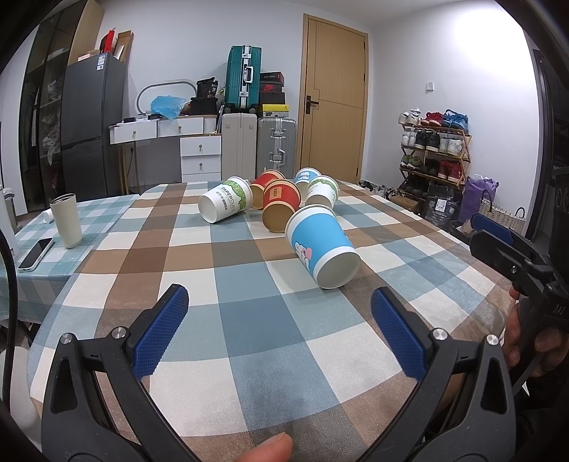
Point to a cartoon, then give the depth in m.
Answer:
(320, 244), 0.223 m

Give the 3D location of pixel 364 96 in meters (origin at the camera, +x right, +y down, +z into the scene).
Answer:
(1.121, -1.674, 2.379)

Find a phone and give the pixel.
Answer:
(35, 253)

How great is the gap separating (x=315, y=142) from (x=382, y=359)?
101.08 inches

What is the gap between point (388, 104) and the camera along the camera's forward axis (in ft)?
7.08

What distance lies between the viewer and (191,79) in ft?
5.67

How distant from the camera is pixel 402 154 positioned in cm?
212.2

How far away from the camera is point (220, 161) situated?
1.75 meters

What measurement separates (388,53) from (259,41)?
5.278ft

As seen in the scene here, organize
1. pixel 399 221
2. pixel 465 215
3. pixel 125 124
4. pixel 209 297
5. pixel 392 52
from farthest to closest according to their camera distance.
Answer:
pixel 392 52
pixel 125 124
pixel 465 215
pixel 399 221
pixel 209 297

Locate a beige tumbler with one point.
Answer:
(66, 220)

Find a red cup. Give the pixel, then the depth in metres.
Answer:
[280,210], 0.337 metres

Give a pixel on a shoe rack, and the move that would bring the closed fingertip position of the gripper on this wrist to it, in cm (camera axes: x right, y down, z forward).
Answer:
[435, 149], offset (130.3, -65.4, 127.5)

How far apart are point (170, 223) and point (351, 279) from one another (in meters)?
0.32

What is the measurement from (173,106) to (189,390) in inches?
77.27

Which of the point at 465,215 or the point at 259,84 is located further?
the point at 259,84

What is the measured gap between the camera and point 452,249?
0.32m

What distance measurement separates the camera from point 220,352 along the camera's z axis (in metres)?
0.15

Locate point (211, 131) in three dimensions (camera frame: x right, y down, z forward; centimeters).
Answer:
(-57.6, -77.5, 166.8)

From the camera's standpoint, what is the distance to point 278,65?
194.5 cm

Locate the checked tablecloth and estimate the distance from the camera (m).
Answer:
(248, 313), 0.193 m

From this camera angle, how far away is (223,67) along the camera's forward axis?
1.78 meters

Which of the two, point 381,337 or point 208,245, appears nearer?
point 381,337
